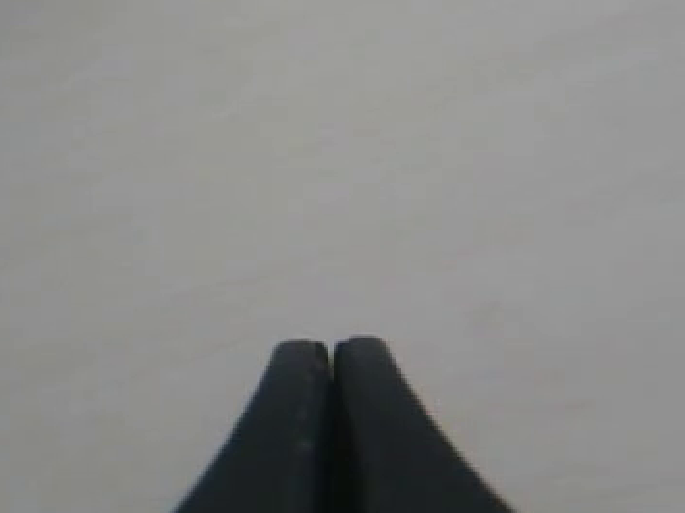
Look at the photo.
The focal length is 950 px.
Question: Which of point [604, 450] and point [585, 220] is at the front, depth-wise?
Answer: point [604, 450]

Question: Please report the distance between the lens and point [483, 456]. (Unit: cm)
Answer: 28.3 cm

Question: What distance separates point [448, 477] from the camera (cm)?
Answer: 8.7 cm

